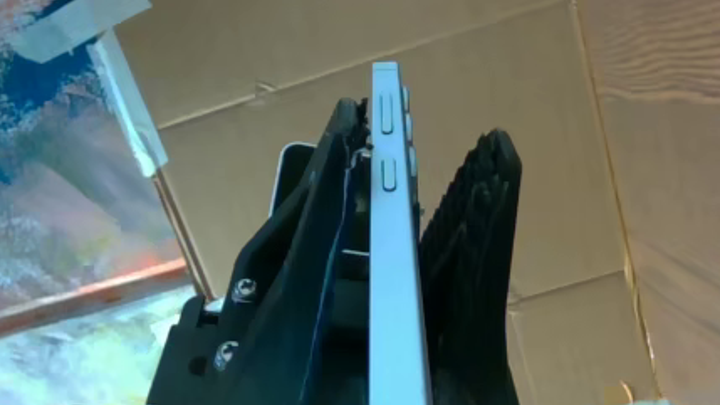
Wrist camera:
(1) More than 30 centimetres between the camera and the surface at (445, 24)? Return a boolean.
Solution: True
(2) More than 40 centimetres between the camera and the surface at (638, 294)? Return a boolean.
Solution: True
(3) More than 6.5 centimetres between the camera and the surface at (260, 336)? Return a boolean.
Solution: True
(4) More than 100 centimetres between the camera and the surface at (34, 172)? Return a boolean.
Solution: False
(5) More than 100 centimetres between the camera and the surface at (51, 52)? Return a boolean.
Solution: False
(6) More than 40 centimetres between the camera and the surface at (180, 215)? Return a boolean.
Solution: True
